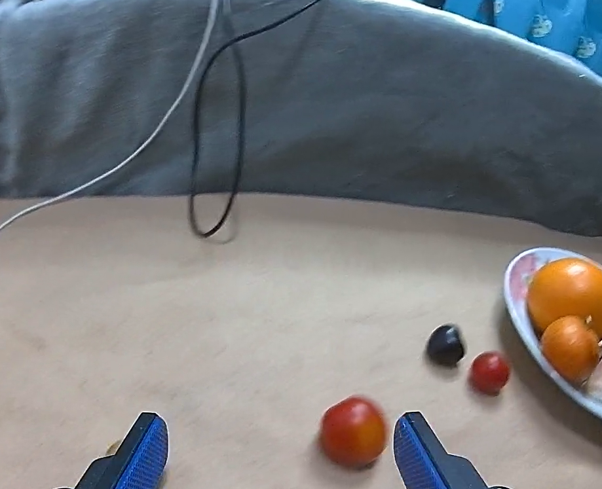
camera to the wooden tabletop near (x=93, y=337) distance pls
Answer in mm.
Approx. 211 mm
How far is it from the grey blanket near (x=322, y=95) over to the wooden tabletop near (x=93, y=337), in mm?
Approx. 247 mm
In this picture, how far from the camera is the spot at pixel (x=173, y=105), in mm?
Approx. 306 mm
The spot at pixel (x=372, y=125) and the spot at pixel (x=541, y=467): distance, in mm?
Approx. 285 mm
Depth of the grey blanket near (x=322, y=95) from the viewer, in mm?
Approx. 314 mm
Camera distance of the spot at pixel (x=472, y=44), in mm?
Approx. 290 mm
